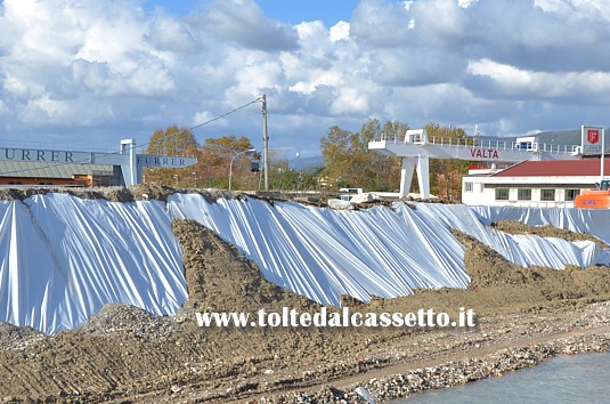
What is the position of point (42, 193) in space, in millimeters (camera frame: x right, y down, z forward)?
(-6540, -212, 20425)

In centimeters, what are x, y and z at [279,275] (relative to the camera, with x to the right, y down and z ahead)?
(-67, 198, 2188)

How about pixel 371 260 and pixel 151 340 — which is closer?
pixel 151 340

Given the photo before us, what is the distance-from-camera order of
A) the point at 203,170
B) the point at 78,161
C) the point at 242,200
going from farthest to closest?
1. the point at 203,170
2. the point at 78,161
3. the point at 242,200

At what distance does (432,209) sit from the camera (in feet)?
101

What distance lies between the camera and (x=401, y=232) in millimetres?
27892

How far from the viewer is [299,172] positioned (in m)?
74.6

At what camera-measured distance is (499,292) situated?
2667cm

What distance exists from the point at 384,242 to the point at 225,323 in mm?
9164

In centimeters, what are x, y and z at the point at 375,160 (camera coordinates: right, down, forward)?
(674, -397, 7733)

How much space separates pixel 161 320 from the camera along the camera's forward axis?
712 inches

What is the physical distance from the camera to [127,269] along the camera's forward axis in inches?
761

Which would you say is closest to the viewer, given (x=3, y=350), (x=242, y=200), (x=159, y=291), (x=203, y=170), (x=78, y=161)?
(x=3, y=350)

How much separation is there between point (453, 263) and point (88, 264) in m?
13.2

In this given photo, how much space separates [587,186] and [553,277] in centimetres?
2167

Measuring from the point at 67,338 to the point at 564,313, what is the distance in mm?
16419

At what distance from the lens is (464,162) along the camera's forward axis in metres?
75.5

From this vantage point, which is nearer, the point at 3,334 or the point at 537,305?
the point at 3,334

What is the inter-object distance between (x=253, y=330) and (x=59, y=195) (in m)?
6.07

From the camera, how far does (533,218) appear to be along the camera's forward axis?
34.2 metres

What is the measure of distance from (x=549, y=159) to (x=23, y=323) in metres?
49.6

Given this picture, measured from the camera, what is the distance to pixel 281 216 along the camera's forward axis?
24896 mm
